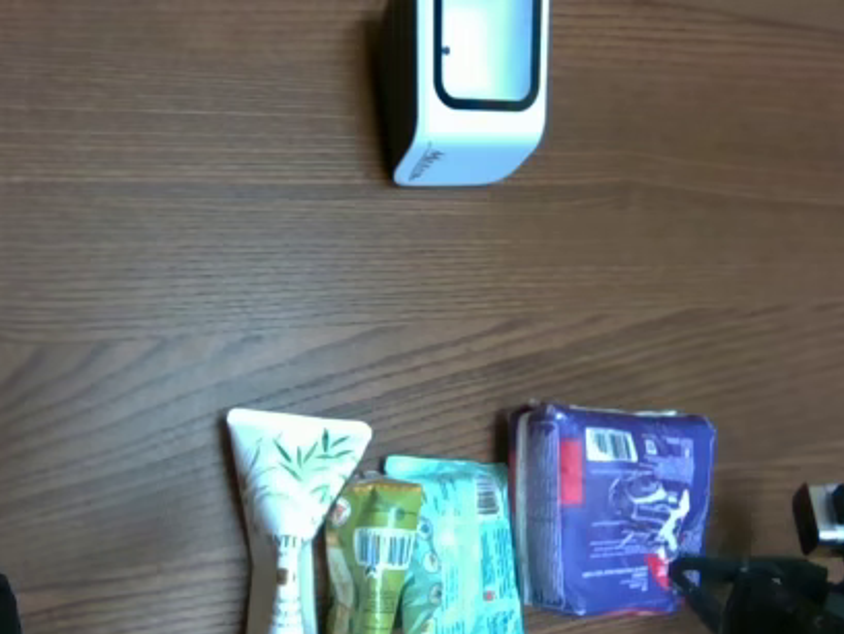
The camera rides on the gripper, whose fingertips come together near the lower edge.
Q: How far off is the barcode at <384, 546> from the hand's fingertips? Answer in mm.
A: About 255 mm.
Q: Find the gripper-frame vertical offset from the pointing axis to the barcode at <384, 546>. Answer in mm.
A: 158 mm down.
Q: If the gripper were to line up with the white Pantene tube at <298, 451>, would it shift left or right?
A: Left.
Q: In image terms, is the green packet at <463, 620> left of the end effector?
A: Nope.
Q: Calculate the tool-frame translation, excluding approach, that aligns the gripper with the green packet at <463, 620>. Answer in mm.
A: 59 mm right, then 213 mm down.
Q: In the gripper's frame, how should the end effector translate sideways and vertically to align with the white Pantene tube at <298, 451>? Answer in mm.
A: 32 mm left, then 128 mm down.
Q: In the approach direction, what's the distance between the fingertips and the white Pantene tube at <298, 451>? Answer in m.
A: About 0.241 m.
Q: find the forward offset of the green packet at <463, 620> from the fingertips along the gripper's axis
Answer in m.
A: About 0.202 m.
